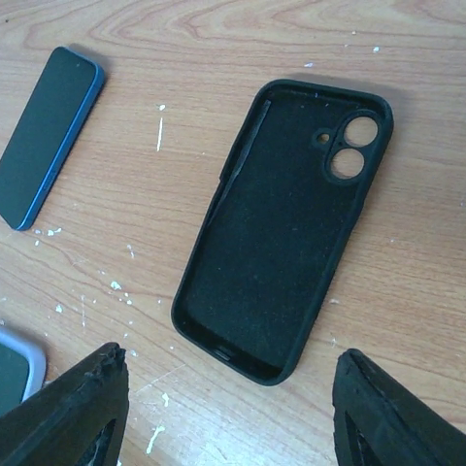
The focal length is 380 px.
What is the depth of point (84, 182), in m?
0.28
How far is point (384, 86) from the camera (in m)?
0.19
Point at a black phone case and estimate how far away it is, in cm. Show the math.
Location: (281, 218)
Edges: (220, 360), (334, 89)
Size in pixels = √((334 − 220)² + (360 − 89)²) = 294 px
True size ≈ 15.2 cm
Depth = focal length × true size ÷ size in pixels = 380 × 15.2 ÷ 294 = 19.6 cm
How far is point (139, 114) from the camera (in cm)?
26.8
